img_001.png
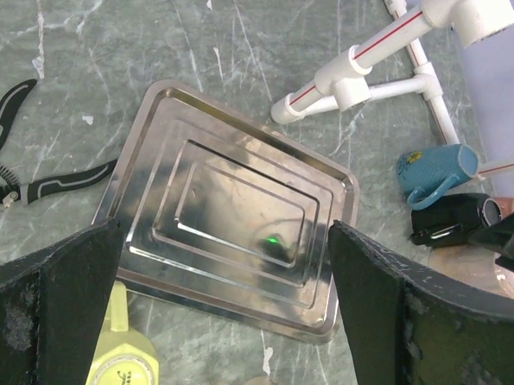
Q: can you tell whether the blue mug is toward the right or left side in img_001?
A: Right.
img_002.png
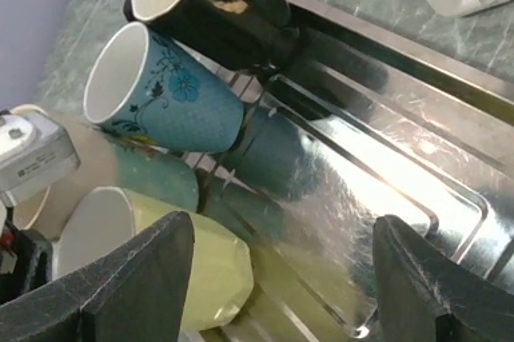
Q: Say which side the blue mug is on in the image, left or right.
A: Left.
